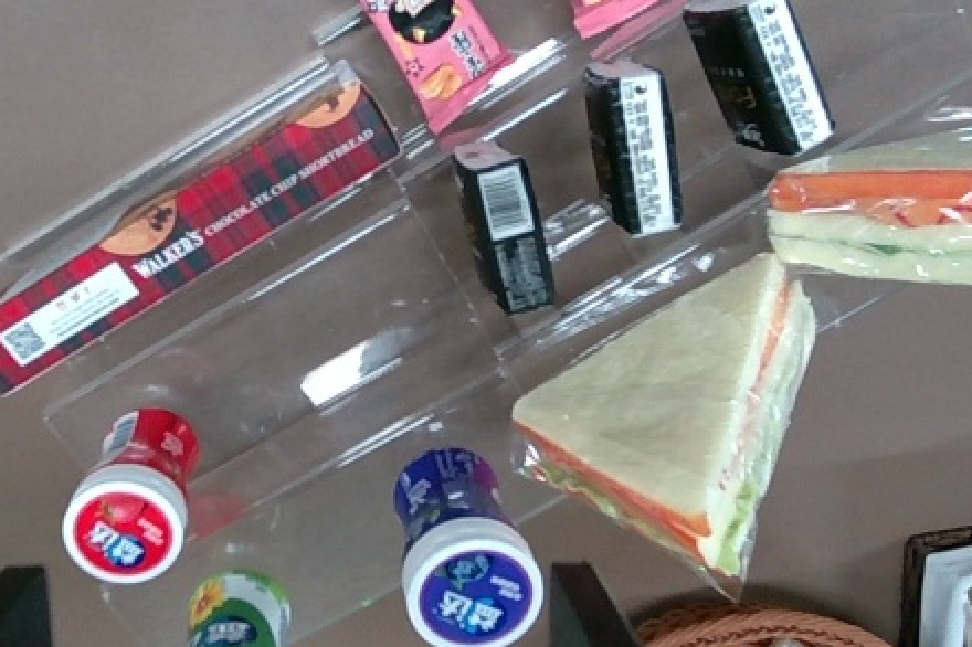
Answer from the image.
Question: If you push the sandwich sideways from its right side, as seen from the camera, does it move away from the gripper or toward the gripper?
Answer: toward the gripper

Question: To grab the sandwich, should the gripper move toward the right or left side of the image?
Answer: right

